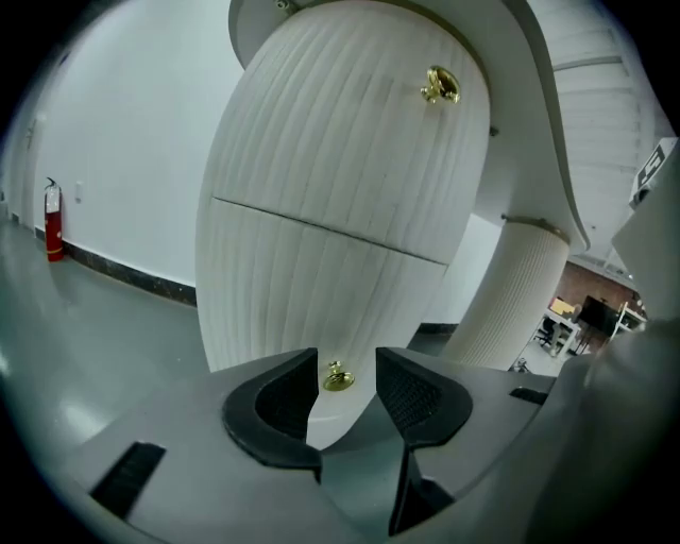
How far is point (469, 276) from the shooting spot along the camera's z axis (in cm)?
71.0
